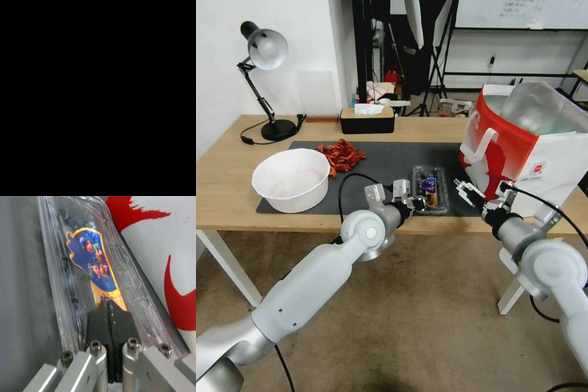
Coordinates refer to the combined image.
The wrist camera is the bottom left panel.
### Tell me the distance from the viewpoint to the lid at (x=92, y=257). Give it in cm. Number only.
16.3

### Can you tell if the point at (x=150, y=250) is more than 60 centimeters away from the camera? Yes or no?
No

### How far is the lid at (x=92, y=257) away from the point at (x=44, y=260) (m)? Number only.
0.051

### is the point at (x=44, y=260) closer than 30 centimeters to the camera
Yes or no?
Yes

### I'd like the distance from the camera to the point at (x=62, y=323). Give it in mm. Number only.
131

